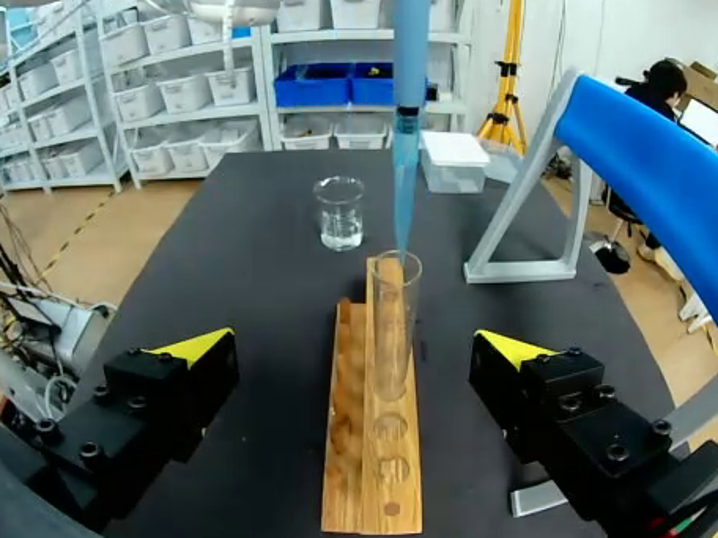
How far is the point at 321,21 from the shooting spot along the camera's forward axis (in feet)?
4.791

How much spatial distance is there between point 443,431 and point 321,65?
2.259 meters

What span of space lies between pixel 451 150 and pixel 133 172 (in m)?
2.406

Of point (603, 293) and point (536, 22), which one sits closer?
point (603, 293)

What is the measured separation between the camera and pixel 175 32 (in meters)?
1.366

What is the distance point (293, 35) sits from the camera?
1.413 m

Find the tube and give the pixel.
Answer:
(392, 340)

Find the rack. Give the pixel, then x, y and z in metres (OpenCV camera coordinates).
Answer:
(373, 455), at (0.009, 0.119, 0.186)

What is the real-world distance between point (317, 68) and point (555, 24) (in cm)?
178.2

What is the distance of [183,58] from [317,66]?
1049mm

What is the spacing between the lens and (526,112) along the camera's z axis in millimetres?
2080

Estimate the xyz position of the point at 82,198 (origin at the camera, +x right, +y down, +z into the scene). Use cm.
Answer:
(-232.0, -47.6, 202.9)

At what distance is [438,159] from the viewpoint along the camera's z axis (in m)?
0.520

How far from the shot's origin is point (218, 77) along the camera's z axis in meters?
1.607

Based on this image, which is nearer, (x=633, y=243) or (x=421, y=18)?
(x=421, y=18)

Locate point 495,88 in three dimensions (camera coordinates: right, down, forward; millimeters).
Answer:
(995, -1258, 1986)

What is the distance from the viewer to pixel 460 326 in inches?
14.12

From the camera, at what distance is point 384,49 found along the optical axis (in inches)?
74.60

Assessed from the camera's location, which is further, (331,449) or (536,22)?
(536,22)
